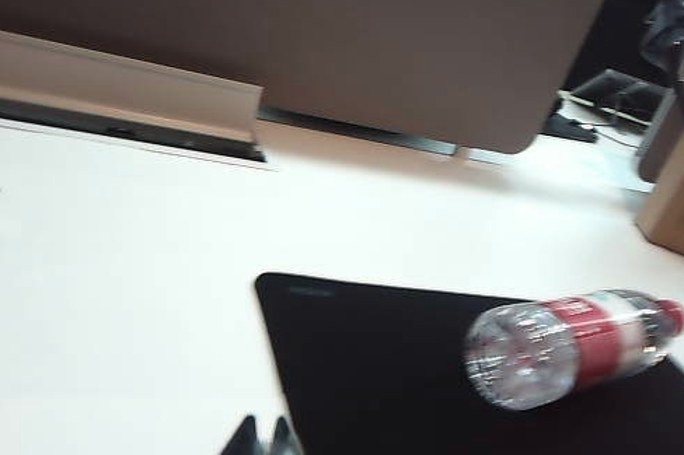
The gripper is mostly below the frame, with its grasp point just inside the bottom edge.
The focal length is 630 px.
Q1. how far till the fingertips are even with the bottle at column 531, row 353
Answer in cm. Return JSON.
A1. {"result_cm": 22.6}

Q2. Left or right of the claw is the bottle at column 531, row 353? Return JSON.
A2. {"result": "right"}

